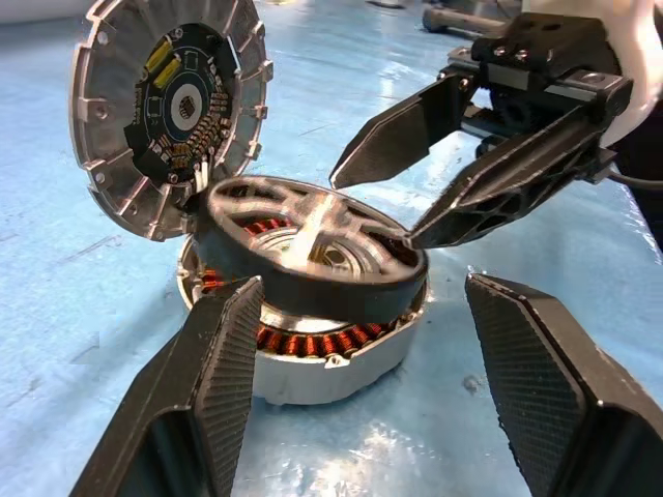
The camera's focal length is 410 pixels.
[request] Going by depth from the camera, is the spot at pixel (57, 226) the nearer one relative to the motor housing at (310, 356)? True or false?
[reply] false
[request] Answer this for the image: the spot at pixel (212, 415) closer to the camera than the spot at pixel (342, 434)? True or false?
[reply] true
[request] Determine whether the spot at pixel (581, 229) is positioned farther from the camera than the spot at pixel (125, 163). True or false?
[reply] true
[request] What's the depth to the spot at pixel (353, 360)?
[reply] 12.8 centimeters
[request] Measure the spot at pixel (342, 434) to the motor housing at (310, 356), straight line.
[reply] 3.3 centimeters
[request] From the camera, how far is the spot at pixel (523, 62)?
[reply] 14.6 centimeters
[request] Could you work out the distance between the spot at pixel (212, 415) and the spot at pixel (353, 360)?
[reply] 6.7 centimeters
